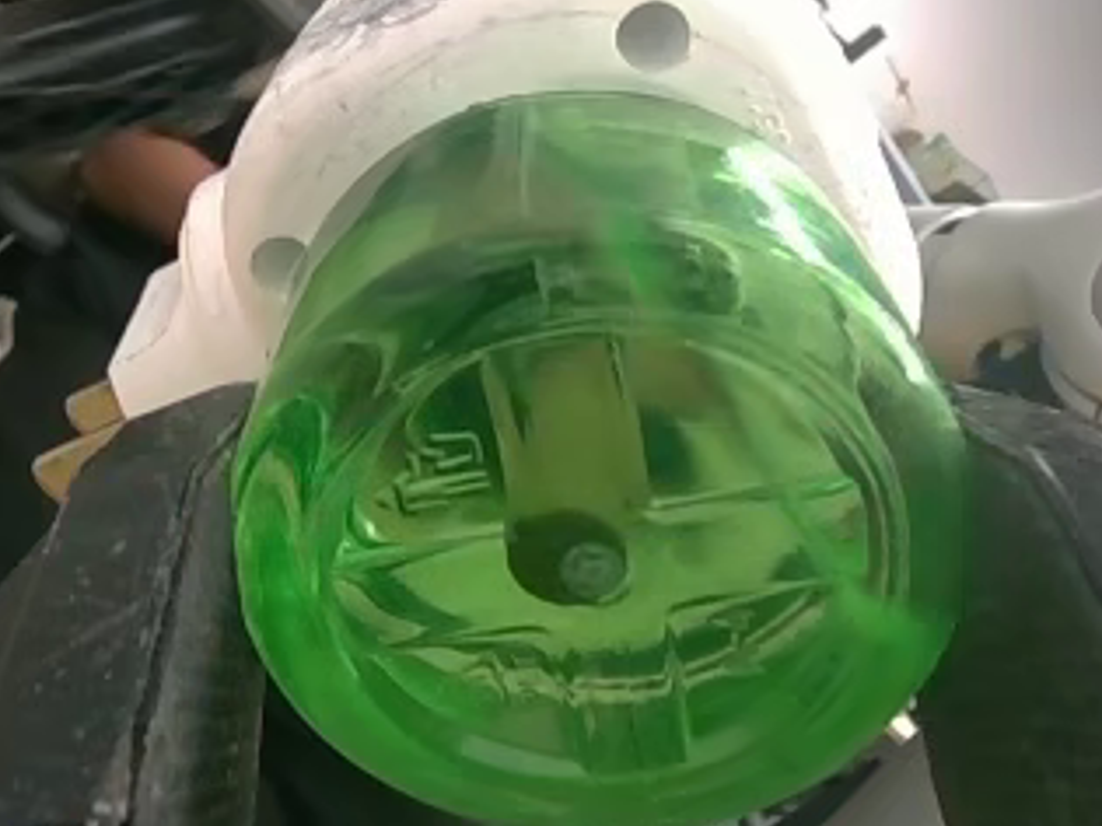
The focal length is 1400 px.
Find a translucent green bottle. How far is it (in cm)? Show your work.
Position in the image: (596, 463)
Endpoints: (239, 463), (960, 463)
Span in the image = 960 - 239 = 721 px
Real span ≈ 4.1 cm
Depth = focal length * real span / span in the image = 1400 * 4.1 / 721 = 8.0 cm
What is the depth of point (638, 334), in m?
0.077
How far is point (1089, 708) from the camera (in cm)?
6.8
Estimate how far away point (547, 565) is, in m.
0.083
